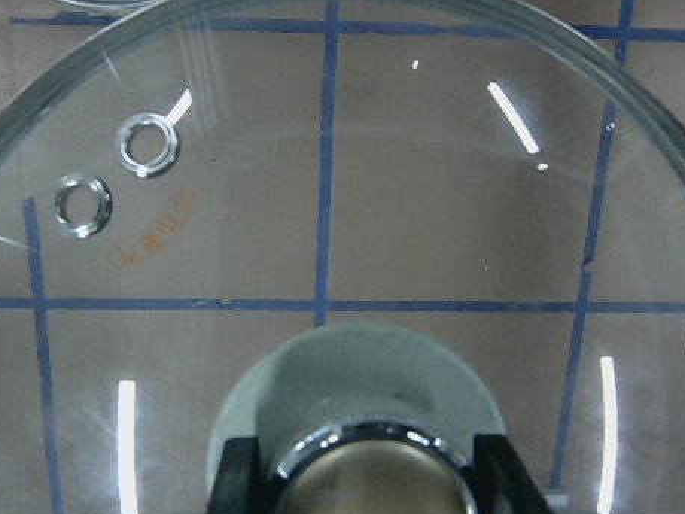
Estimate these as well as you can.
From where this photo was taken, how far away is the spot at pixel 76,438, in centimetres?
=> 54.1 centimetres
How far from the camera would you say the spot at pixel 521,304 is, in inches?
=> 24.6 inches
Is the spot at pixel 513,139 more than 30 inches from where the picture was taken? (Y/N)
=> N
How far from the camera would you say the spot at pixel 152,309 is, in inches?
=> 22.1 inches
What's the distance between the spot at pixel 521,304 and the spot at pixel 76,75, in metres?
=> 0.502 metres
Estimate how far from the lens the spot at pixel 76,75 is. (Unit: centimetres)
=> 19.2 centimetres
